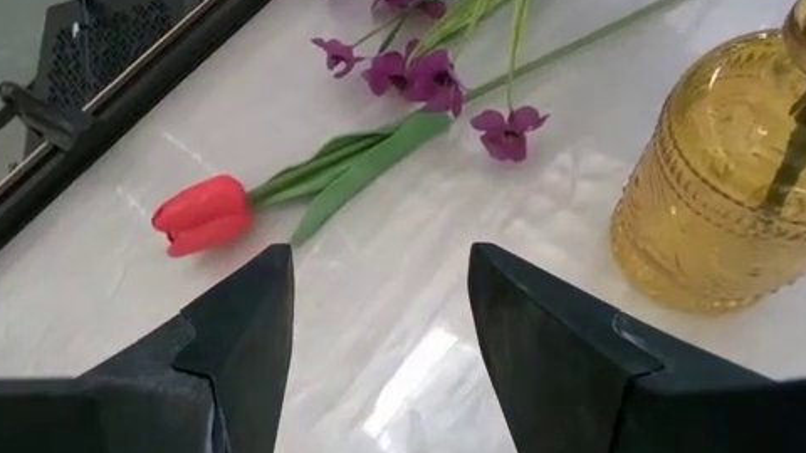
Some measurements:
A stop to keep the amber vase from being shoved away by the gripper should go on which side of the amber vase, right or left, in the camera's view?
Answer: right
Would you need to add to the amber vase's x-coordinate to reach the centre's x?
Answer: no
